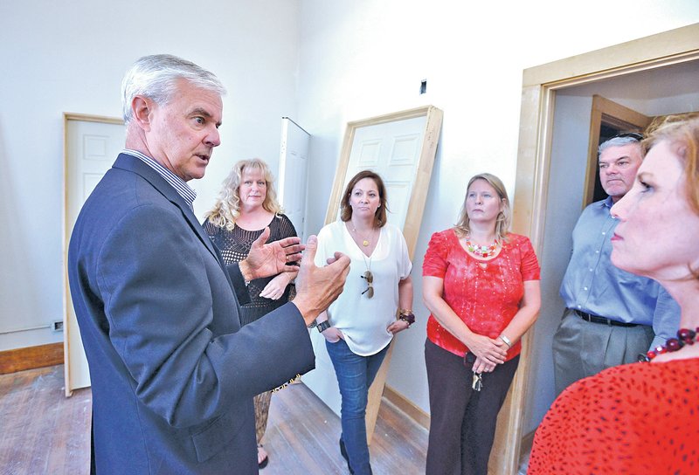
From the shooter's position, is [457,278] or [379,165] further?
[379,165]

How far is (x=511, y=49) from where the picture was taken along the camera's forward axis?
1892 mm

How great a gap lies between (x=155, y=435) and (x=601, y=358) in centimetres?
190

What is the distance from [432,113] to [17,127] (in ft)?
10.4

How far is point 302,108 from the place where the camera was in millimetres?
3865

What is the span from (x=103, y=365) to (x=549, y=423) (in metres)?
0.90

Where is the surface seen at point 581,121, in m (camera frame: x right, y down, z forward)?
(1.32, -0.66, 2.05)

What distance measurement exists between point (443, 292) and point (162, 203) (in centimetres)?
141

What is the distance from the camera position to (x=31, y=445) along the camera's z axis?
7.18 ft

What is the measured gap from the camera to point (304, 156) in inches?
140

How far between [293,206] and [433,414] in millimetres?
2075

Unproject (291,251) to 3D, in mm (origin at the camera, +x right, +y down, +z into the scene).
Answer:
(-227, 53, 1407)

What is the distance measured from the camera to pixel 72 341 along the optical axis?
112 inches

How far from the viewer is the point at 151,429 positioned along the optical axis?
0.78m

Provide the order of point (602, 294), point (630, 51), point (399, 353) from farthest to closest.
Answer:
point (399, 353) → point (602, 294) → point (630, 51)

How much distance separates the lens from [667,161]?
23.4 inches

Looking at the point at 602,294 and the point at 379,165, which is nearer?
the point at 602,294

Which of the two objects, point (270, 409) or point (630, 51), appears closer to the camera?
point (630, 51)

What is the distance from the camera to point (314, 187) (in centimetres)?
368

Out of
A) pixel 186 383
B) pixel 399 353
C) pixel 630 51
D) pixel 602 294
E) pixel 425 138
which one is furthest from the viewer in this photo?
pixel 399 353

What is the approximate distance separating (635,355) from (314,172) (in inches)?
113

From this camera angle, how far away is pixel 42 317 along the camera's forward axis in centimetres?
306

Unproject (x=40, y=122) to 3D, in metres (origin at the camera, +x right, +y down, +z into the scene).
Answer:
(-2.47, -0.92, 2.88)
